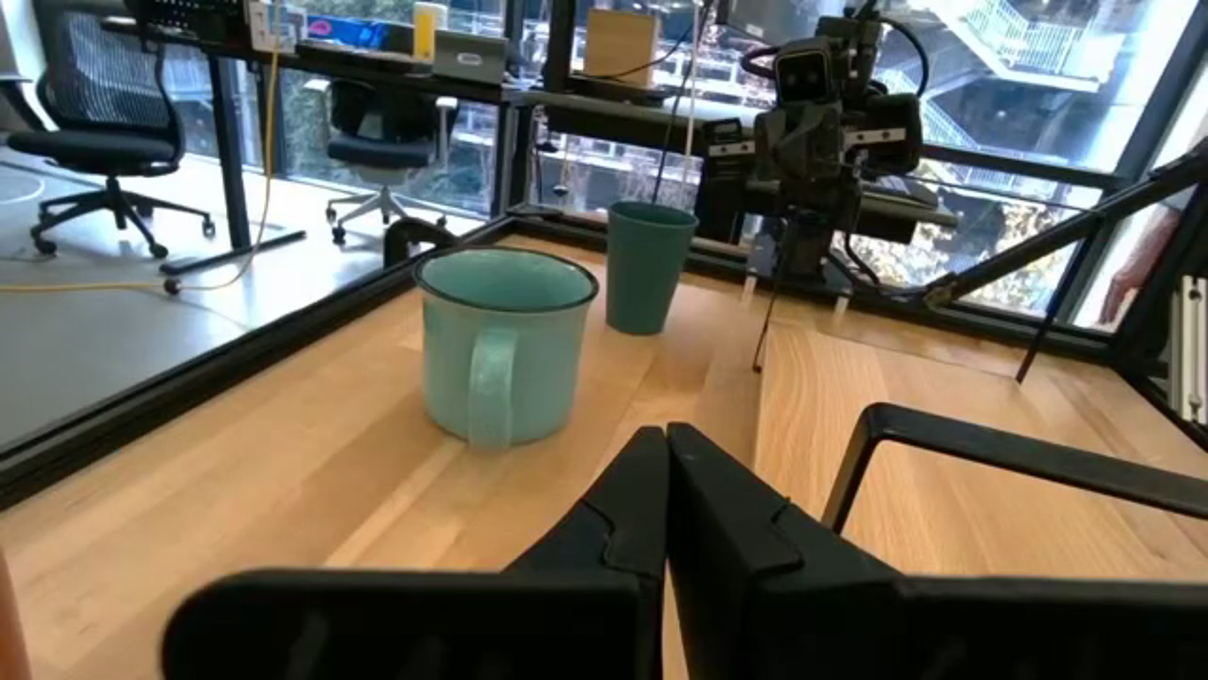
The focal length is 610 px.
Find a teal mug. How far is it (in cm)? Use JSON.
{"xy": [518, 333], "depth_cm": 33.7}
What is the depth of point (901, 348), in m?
0.631
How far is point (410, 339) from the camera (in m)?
0.491
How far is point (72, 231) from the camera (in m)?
2.474
